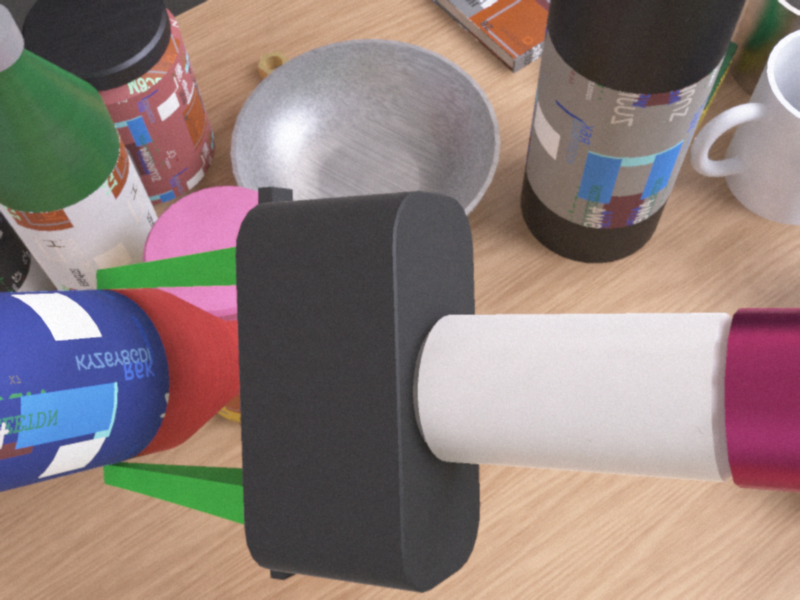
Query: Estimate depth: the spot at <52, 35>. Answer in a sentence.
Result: In camera coordinates, the spot at <52, 35> has a depth of 50.6 centimeters.
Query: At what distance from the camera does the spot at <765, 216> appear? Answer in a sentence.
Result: From where the picture was taken, the spot at <765, 216> is about 58.1 centimeters away.
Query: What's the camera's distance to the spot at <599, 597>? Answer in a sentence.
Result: The spot at <599, 597> is at a depth of 47.6 centimeters.
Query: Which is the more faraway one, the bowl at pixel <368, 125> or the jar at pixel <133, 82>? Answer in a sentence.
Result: Out of the bowl at pixel <368, 125> and the jar at pixel <133, 82>, the one further from the camera is the bowl.
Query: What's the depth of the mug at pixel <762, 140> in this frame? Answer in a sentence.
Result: The mug at pixel <762, 140> sits 54.1 centimeters from the camera.
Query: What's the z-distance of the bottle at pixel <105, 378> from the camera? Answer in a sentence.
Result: The range from the camera to the bottle at pixel <105, 378> is 28.2 centimeters.
